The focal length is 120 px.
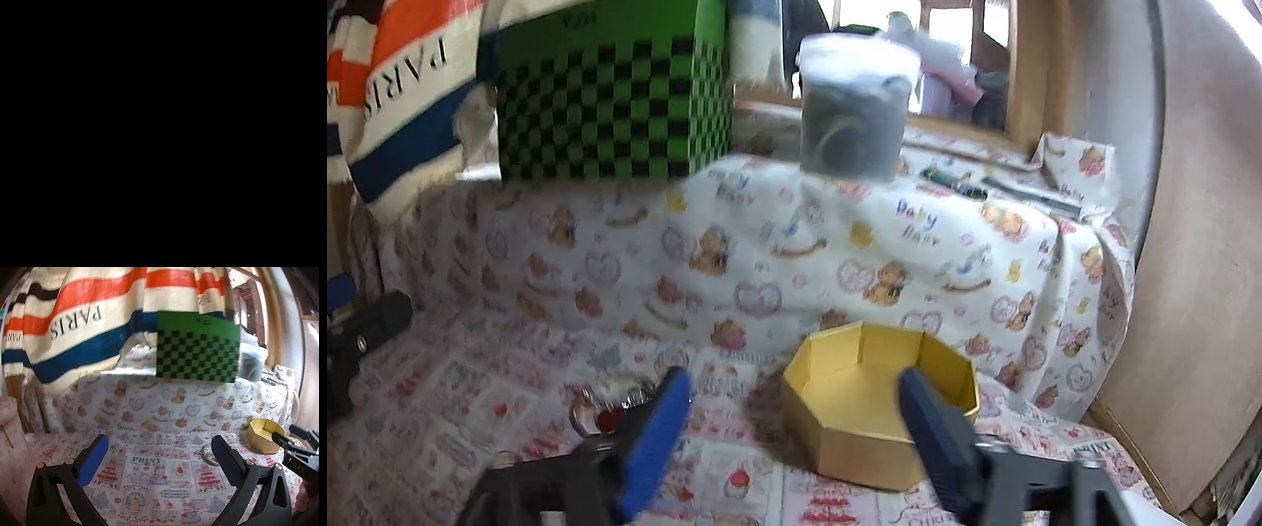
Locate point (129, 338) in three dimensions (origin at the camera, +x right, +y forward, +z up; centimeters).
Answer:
(-5.3, 19.8, 11.3)

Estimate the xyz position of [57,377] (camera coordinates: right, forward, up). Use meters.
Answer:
(-0.233, 0.206, 0.052)

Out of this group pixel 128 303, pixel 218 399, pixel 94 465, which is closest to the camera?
pixel 94 465

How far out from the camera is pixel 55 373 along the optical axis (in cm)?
19.6

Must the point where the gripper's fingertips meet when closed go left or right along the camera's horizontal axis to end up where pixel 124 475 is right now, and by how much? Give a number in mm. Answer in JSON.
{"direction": "left", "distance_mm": 57}

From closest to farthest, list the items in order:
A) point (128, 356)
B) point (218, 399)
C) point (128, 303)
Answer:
point (128, 303), point (218, 399), point (128, 356)

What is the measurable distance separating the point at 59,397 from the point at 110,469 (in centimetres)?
26.2

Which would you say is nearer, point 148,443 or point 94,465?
point 94,465

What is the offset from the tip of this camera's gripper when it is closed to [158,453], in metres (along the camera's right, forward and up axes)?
(-0.001, 0.096, -0.071)

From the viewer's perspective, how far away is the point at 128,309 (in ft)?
0.67

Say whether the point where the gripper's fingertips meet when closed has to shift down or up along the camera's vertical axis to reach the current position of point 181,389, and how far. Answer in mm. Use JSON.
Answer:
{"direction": "up", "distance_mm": 58}

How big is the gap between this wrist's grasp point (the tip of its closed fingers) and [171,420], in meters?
0.17

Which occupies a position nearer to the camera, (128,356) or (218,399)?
(218,399)

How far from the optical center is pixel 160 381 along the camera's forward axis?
0.26 metres

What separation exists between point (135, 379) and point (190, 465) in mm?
205

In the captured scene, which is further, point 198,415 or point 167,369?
point 198,415

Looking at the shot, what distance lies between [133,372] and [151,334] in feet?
0.33

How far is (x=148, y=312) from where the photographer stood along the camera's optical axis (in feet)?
0.87

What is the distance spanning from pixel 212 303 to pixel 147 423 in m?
0.38

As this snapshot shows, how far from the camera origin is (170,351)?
8.22 inches

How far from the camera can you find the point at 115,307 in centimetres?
20.4

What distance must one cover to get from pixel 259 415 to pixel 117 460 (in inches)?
15.96

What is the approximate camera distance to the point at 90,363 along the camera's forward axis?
0.753ft

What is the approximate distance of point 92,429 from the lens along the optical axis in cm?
29.7

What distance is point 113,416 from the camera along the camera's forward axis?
29.1cm

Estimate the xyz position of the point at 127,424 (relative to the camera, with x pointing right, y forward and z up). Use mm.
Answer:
(-77, 299, -62)

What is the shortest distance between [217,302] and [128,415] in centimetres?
39.0
